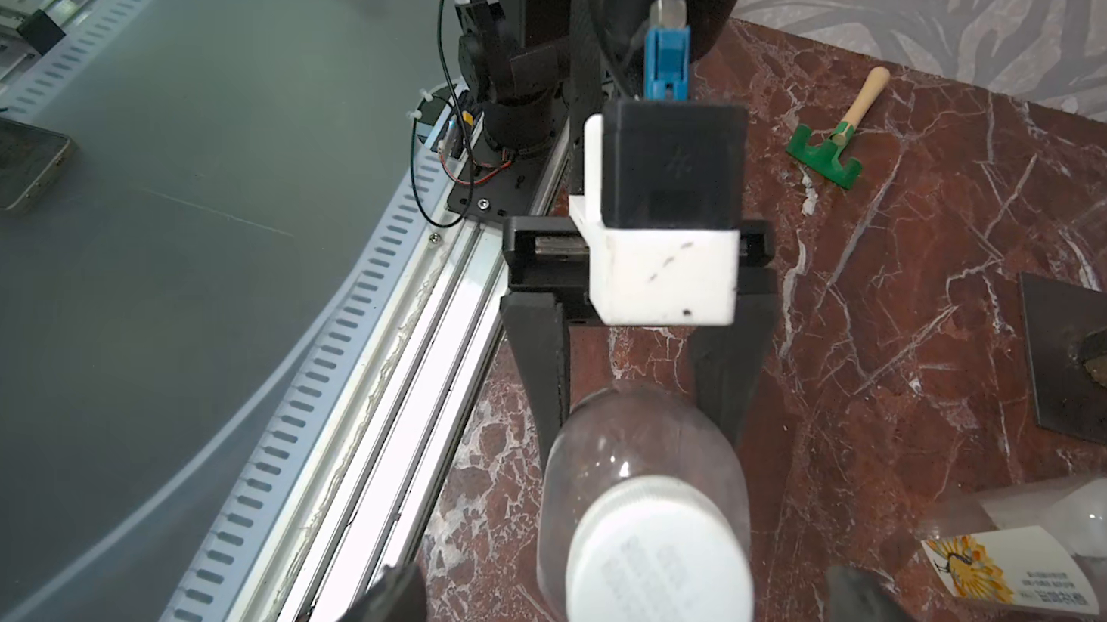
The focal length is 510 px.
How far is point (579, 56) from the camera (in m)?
0.189
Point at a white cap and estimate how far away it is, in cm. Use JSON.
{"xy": [661, 585], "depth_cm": 10.5}
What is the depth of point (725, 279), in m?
0.114
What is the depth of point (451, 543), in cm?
35.9
